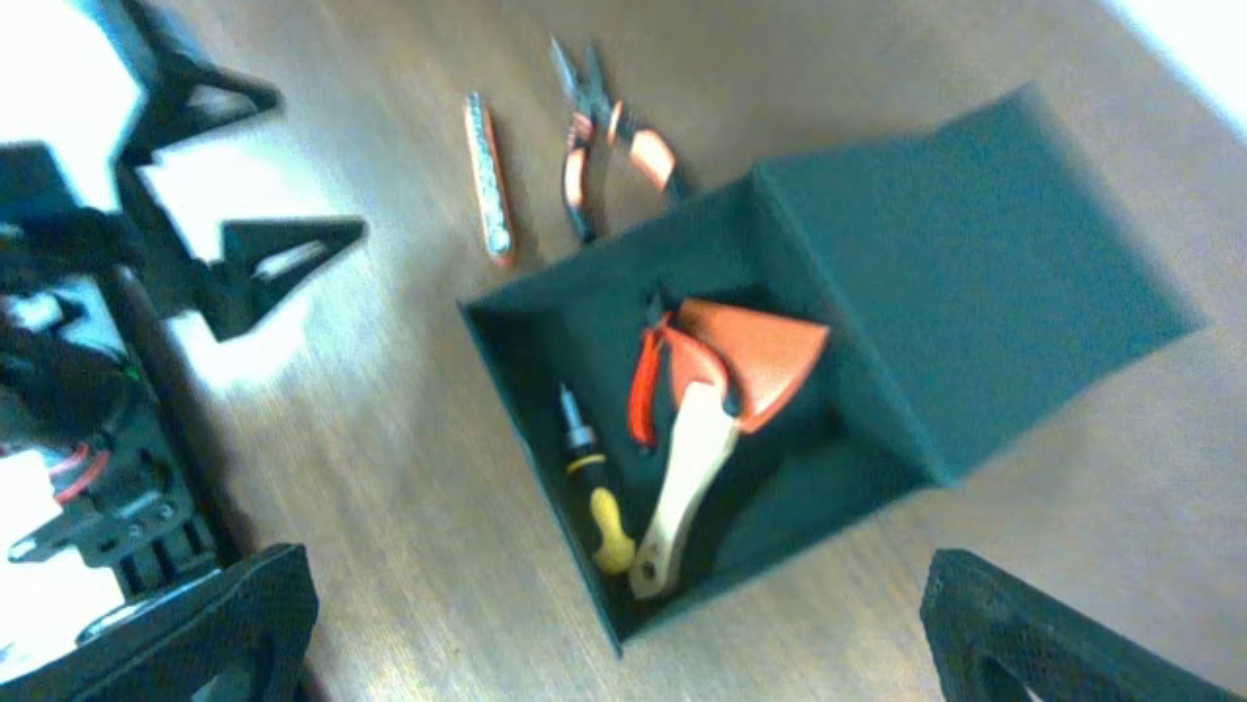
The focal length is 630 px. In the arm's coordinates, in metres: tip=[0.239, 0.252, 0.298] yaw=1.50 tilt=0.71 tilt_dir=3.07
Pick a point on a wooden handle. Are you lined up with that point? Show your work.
Wooden handle: at (704, 431)
Where the gripper would land if lowered vertically: (617, 542)
Error right in the image ≈ 0.051 m
Error up in the image ≈ 0.064 m
Image right, in the arm's axes = (cos(yaw), sin(yaw)) = (cos(1.50), sin(1.50)) = (0.071, 0.997)
Image up, in the arm's axes = (-sin(yaw), cos(yaw)) = (-0.997, 0.071)
Move = error right × image right + error up × image up = 0.051 × (0.071, 0.997) + 0.064 × (-0.997, 0.071) = (-0.060, 0.055) m
Target = tip + move = (0.239, 0.252) + (-0.060, 0.055) = (0.179, 0.307) m
Length of the move = √((-0.060)² + 0.055²) = 0.081 m
Lined up (within 0.02 m)? 0.081 ≥ 0.02, so no
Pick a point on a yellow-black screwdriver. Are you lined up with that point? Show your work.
Yellow-black screwdriver: at (587, 468)
Where the gripper would land if lowered vertically: (617, 542)
Error right in the image ≈ -0.019 m
Error up in the image ≈ 0.043 m
Image right, in the arm's axes = (cos(yaw), sin(yaw)) = (cos(1.50), sin(1.50)) = (0.071, 0.997)
Image up, in the arm's axes = (-sin(yaw), cos(yaw)) = (-0.997, 0.071)
Move = error right × image right + error up × image up = -0.019 × (0.071, 0.997) + 0.043 × (-0.997, 0.071) = (-0.044, -0.016) m
Target = tip + move = (0.239, 0.252) + (-0.044, -0.016) = (0.195, 0.236) m
Length of the move = √((-0.044)² + (-0.016)²) = 0.047 m
Lined up (within 0.02 m)? 0.047 ≥ 0.02, so no
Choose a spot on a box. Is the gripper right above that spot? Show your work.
Box: at (932, 240)
Where the gripper would land if lowered vertically: (617, 542)
Error right in the image ≈ 0.200 m
Error up in the image ≈ 0.188 m
Image right, in the arm's axes = (cos(yaw), sin(yaw)) = (cos(1.50), sin(1.50)) = (0.071, 0.997)
Image up, in the arm's axes = (-sin(yaw), cos(yaw)) = (-0.997, 0.071)
Move = error right × image right + error up × image up = 0.200 × (0.071, 0.997) + 0.188 × (-0.997, 0.071) = (-0.173, 0.213) m
Target = tip + move = (0.239, 0.252) + (-0.173, 0.213) = (0.066, 0.465) m
Length of the move = √((-0.173)² + 0.213²) = 0.274 m
Lined up (within 0.02 m)? 0.274 ≥ 0.02, so no
